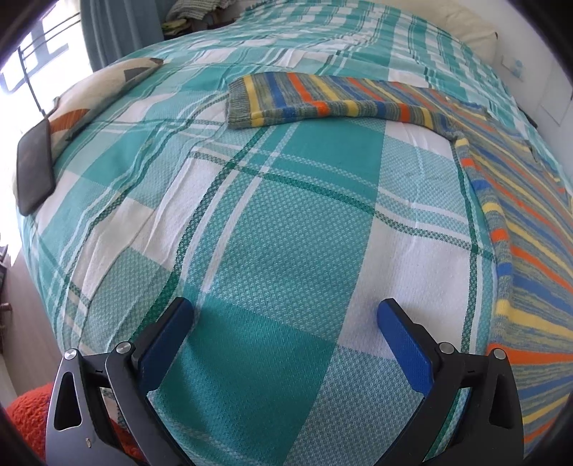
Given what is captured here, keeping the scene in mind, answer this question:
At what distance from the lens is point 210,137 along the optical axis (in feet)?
0.53

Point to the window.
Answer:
(22, 61)

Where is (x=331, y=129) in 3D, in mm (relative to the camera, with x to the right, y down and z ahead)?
(40, -89, 165)

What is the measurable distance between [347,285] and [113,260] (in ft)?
0.45

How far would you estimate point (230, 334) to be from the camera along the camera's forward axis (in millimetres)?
92

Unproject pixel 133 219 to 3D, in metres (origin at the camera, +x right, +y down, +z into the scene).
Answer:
(-0.101, -0.012, 0.124)

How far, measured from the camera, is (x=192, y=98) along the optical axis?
208mm

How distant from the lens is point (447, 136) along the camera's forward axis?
16.6 centimetres

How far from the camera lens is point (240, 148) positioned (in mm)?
153

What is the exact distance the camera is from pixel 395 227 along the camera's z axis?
118mm

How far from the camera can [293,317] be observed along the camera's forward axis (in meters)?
0.10

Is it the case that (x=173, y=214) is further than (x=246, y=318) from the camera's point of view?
Yes

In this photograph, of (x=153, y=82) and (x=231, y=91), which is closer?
(x=231, y=91)

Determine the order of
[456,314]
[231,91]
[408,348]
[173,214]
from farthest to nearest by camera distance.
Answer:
[231,91] > [173,214] > [456,314] > [408,348]

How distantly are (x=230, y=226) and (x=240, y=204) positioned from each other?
16 mm

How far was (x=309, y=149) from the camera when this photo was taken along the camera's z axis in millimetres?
151

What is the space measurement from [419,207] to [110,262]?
0.20 metres

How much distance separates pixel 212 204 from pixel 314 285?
0.247ft
